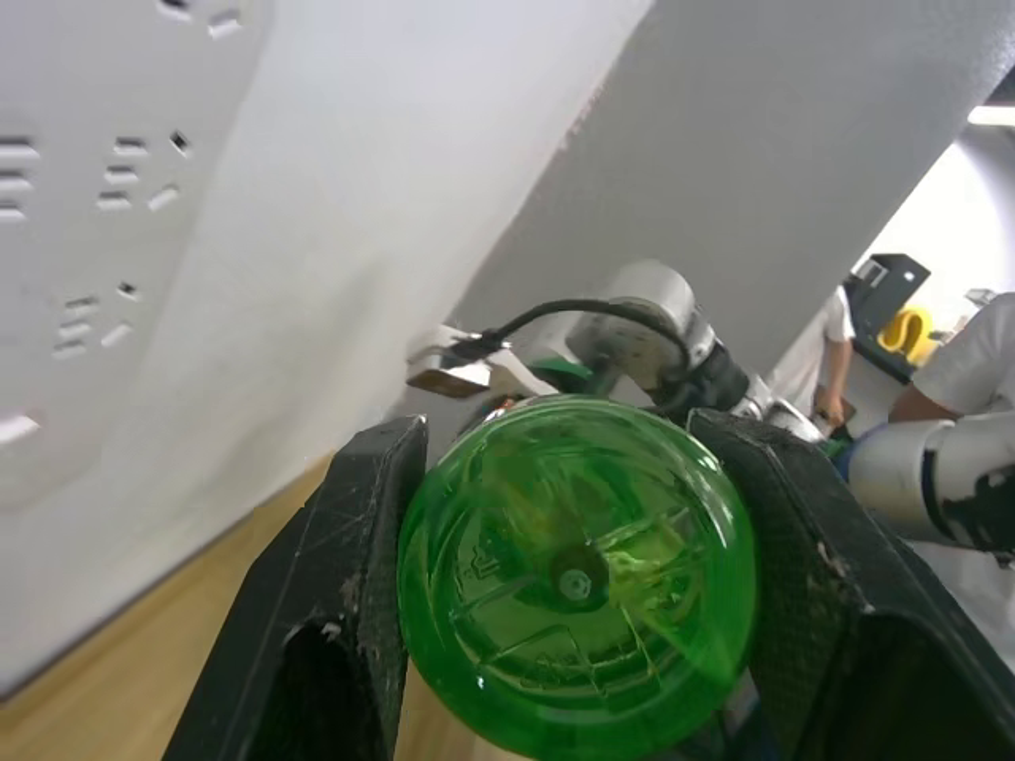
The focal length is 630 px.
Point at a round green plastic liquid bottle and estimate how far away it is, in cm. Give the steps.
Position in the image: (579, 585)
Endpoints: (398, 577), (755, 577)
Apparent span = 755 - 398 = 357 px
Physical span ≈ 4.2 cm
Depth = focal length × physical span / apparent span = 630 × 4.2 / 357 = 7.4 cm
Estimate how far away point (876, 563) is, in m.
0.06
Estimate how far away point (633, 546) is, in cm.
7.7
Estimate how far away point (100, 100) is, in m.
0.12
